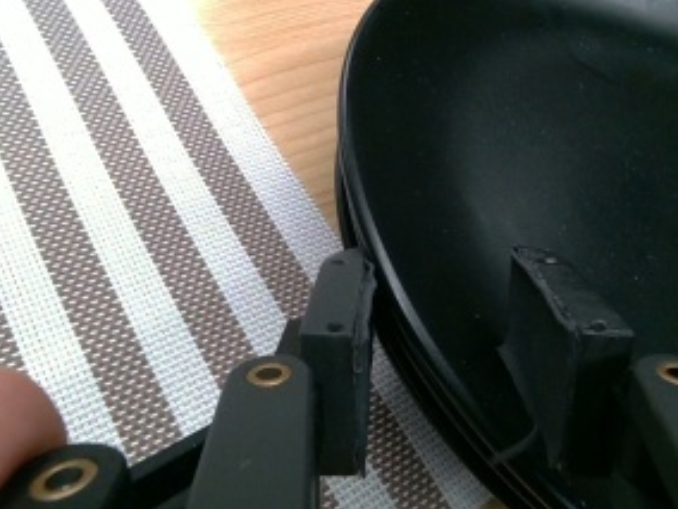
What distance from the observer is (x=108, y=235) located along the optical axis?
144 millimetres

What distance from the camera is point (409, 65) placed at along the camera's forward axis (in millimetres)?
152

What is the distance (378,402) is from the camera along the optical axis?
131 millimetres

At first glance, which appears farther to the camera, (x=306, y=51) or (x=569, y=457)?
(x=306, y=51)

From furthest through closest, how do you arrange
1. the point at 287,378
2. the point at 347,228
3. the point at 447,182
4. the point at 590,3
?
the point at 590,3 → the point at 447,182 → the point at 347,228 → the point at 287,378

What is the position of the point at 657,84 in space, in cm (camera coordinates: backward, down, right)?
(-19.2, -6.7, 12.5)

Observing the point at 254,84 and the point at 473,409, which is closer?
the point at 473,409

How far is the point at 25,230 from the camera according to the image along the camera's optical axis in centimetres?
14.0

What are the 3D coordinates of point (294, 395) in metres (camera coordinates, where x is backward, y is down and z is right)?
(-0.064, 0.017, -0.005)

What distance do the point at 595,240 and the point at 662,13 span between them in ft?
0.354

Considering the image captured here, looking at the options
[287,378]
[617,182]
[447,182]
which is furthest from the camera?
[617,182]

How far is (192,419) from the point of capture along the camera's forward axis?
122 mm

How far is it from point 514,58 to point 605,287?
0.088 m

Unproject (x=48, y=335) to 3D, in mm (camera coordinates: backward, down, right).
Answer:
(-127, 19, -67)

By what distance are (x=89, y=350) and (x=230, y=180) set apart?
0.202 ft

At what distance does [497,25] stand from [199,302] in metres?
0.138

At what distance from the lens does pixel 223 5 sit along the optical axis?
8.03 inches

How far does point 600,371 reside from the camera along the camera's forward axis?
0.221 feet

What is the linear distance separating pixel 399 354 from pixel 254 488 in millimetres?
47

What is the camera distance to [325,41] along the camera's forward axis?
205mm

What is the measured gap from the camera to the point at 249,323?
13.7 centimetres

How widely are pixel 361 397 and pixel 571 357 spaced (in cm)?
3.1
